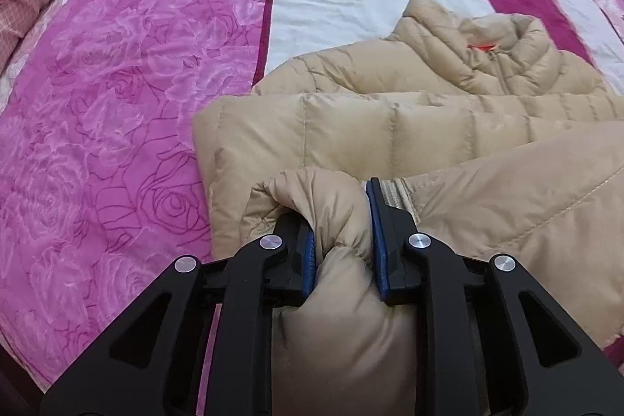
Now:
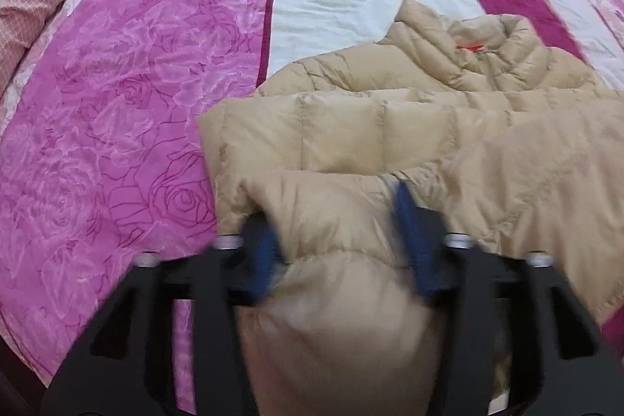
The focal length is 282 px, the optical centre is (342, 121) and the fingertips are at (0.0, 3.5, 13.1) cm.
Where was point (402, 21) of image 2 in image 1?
[411, 16]
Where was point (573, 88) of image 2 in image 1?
[586, 94]
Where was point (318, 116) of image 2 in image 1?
[323, 119]
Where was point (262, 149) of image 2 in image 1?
[261, 154]
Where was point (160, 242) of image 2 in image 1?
[149, 248]
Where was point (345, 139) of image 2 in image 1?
[352, 145]
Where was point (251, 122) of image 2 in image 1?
[250, 123]
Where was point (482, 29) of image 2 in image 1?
[493, 28]
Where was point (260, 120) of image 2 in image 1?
[259, 122]
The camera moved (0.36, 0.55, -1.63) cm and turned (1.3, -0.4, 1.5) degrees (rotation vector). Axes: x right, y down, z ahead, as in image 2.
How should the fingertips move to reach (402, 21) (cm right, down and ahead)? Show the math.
Same point in image 1: (411, 16)
Lens distortion: small
Corrected for the turn = (411, 16) rotated by (-1.3, 0.4, -1.5) degrees = (410, 21)
Shift in x = 410 - 402 = 8 px, too small to triangulate
Depth by eye ≈ 25.6 cm
Right of the camera ≈ 5.8 cm
Down from the camera ≈ -9.7 cm
From the fingertips = (right, down, depth) - fingertips = (5.8, -9.7, 25.6) - (0.0, 3.5, 13.1) = (5.8, -13.2, 12.5) cm
Between the fingers? no
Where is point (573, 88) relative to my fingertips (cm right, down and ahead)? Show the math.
Same point in image 1: (586, 94)
Lens distortion: too large to triangulate
Depth by eye ≈ 22.0 cm
Right of the camera ≈ 24.2 cm
Down from the camera ≈ -3.4 cm
From the fingertips = (right, down, depth) - fingertips = (24.2, -3.4, 22.0) - (0.0, 3.5, 13.1) = (24.2, -6.9, 8.9) cm
Between the fingers? no
